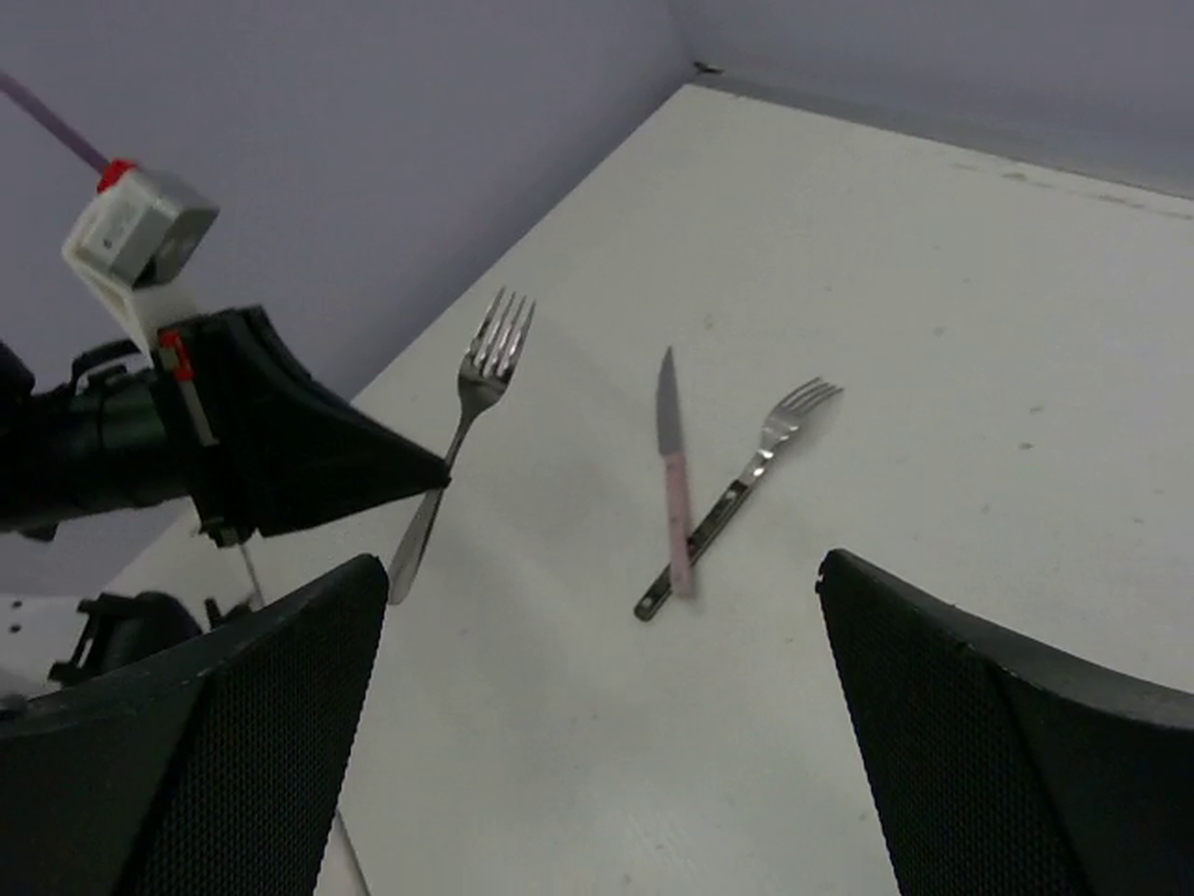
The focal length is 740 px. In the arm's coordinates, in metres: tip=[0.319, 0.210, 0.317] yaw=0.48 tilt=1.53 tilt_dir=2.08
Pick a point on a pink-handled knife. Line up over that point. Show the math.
Pink-handled knife: pixel (668, 391)
Where the gripper would land: (879, 818)
Offset right in the image: about -0.098 m
Offset up in the image: about 0.321 m
Image right, in the arm's axes = (cos(yaw), sin(yaw)) = (cos(0.48), sin(0.48)) = (0.887, 0.462)
Image up, in the arm's axes = (-sin(yaw), cos(yaw)) = (-0.462, 0.887)
Move = offset right * image right + offset up * image up = -0.098 * (0.887, 0.462) + 0.321 * (-0.462, 0.887) = (-0.235, 0.239) m
Target = tip + move = (0.319, 0.210) + (-0.235, 0.239) = (0.084, 0.449) m
Distance to move = sqrt((-0.235)^2 + 0.239^2) = 0.335 m
Lined up before the move (within 0.02 m)? 0.335 >= 0.02, so no
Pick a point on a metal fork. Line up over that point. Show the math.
Metal fork: pixel (495, 350)
Where the gripper would land: (879, 818)
Offset right in the image: about -0.094 m
Offset up in the image: about 0.163 m
Image right, in the arm's axes = (cos(yaw), sin(yaw)) = (cos(0.48), sin(0.48)) = (0.887, 0.462)
Image up, in the arm's axes = (-sin(yaw), cos(yaw)) = (-0.462, 0.887)
Move = offset right * image right + offset up * image up = -0.094 * (0.887, 0.462) + 0.163 * (-0.462, 0.887) = (-0.159, 0.101) m
Target = tip + move = (0.319, 0.210) + (-0.159, 0.101) = (0.160, 0.311) m
Distance to move = sqrt((-0.159)^2 + 0.101^2) = 0.188 m
Lined up before the move (within 0.02 m)? 0.188 >= 0.02, so no
